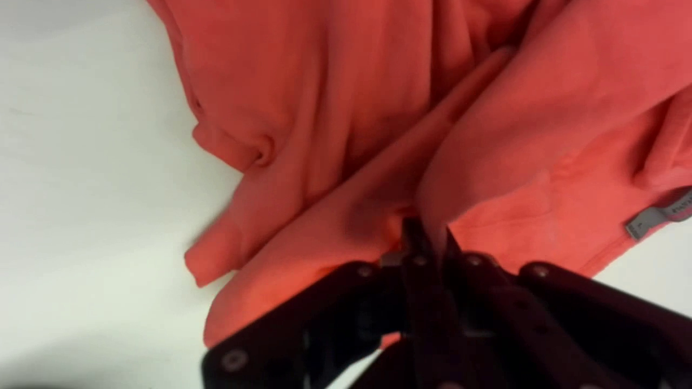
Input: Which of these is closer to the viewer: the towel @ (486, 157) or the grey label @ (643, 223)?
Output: the towel
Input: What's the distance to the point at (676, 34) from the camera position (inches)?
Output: 5.7 inches
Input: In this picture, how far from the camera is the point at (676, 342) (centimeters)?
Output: 9.1 centimeters
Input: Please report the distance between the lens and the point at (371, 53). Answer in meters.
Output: 0.152 meters
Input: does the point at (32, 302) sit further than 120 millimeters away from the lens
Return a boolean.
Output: true
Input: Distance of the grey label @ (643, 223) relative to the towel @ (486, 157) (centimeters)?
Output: 15.8 centimeters
